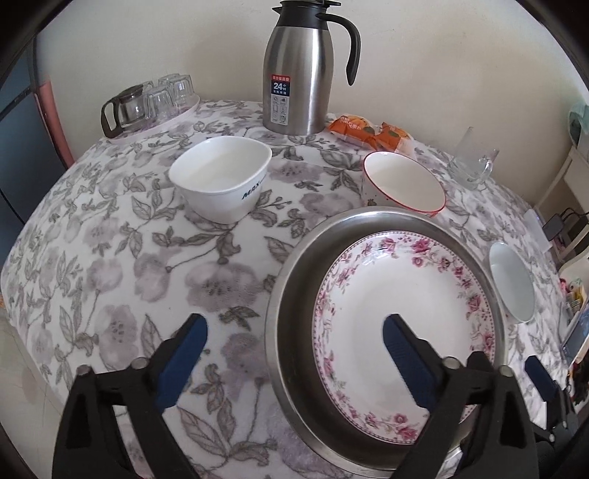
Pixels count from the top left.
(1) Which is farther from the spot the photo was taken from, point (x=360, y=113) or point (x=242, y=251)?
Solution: point (x=360, y=113)
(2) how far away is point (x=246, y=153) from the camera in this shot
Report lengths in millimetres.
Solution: 265
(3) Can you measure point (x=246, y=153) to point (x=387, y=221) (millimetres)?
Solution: 190
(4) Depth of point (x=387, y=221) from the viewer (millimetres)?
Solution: 201
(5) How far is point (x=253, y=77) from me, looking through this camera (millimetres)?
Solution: 441
